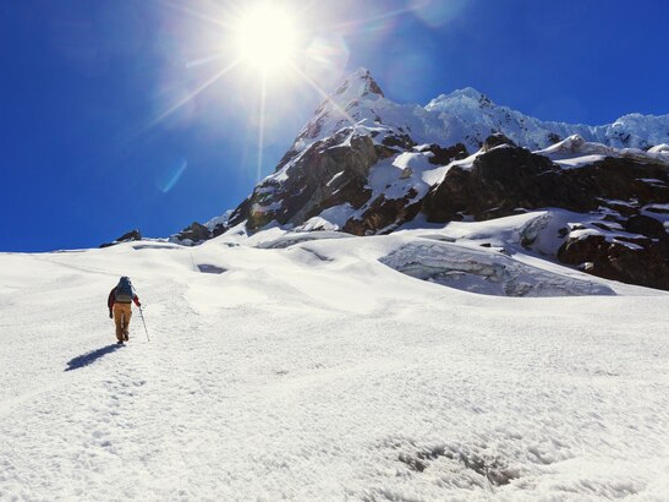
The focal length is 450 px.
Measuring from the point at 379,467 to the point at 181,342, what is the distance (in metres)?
8.11

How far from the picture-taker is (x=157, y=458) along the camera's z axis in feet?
18.6

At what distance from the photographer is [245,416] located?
7.08m

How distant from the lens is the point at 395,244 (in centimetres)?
4576

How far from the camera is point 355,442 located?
6.22 m

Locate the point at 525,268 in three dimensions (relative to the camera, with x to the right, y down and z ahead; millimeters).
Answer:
(17628, 1662, 42063)

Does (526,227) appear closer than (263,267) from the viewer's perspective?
No

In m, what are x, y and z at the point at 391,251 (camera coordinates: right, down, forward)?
(5.59, 0.08, 43.98)

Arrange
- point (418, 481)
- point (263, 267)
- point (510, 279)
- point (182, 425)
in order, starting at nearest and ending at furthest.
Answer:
point (418, 481) → point (182, 425) → point (263, 267) → point (510, 279)

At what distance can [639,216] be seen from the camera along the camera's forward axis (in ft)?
266

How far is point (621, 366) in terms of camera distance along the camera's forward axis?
10533 mm

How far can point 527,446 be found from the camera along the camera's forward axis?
6384 mm

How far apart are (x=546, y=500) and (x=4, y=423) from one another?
752 cm

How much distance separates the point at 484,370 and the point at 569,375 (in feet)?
6.39

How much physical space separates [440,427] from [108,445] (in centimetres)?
475

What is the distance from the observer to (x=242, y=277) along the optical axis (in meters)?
28.0

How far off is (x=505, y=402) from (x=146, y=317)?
12.4 m

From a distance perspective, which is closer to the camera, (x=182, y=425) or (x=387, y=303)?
(x=182, y=425)

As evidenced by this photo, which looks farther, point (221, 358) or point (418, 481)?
point (221, 358)

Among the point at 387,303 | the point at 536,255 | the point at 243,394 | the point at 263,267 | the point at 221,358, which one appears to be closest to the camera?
the point at 243,394

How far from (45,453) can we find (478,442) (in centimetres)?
586

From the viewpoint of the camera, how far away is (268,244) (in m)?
62.0

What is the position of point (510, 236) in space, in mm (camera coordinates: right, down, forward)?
(29265, -2310, 75565)
